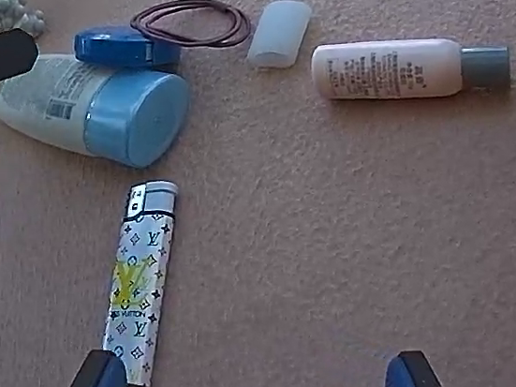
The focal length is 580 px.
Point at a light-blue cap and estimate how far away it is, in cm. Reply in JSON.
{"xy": [138, 111], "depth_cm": 22.7}
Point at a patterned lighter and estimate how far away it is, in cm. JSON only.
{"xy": [138, 284], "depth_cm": 21.5}
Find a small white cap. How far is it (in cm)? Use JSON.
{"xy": [284, 22], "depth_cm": 23.3}
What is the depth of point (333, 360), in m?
0.181
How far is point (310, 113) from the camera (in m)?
0.222
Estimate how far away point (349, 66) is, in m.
0.200
